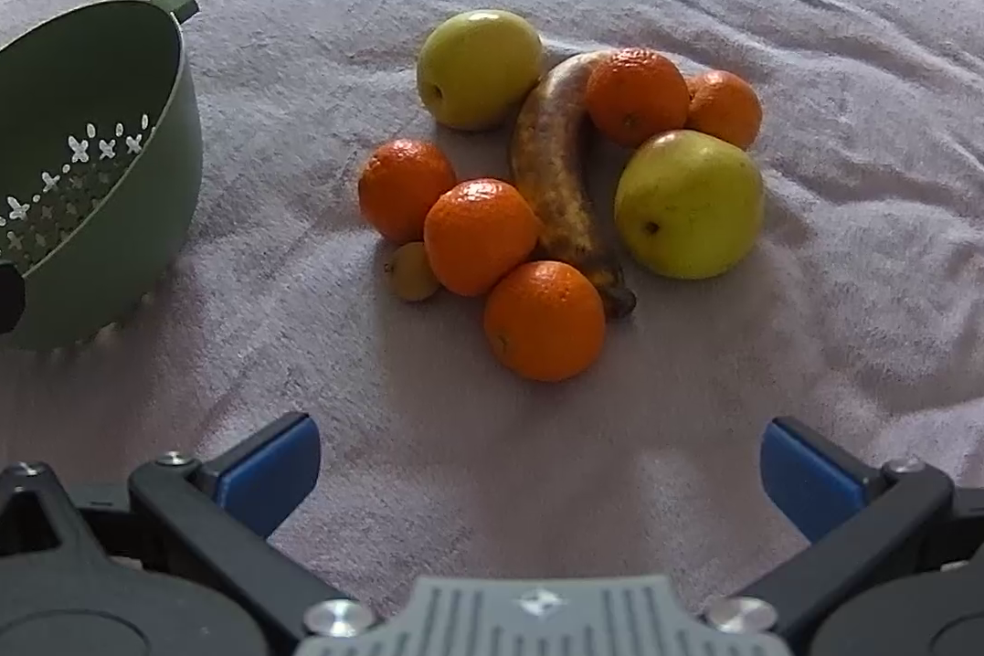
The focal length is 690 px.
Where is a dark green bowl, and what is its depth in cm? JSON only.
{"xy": [6, 169], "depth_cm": 31.5}
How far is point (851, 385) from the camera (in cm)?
27.3
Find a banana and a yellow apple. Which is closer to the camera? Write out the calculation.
Banana: pixel (550, 128), depth ≈ 31.1 cm
Yellow apple: pixel (692, 194), depth ≈ 26.5 cm
Comparison: 26.5 < 31.1
Answer: yellow apple
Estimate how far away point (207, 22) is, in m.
0.413
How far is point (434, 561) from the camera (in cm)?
23.3
